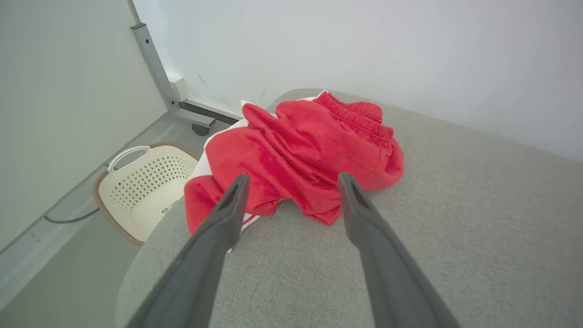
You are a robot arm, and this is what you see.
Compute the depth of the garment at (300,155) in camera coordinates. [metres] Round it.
Roughly 0.23 metres.
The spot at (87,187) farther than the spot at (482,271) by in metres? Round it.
Roughly 0.48 metres.
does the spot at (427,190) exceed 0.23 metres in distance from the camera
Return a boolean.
True
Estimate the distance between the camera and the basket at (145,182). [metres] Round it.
Roughly 0.64 metres.
